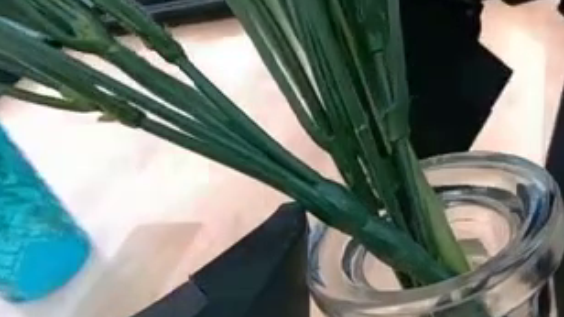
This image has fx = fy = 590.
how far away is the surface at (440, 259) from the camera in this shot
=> 10.1 cm.
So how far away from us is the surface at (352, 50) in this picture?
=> 9.1 cm.
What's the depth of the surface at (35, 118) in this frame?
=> 58.6 cm.
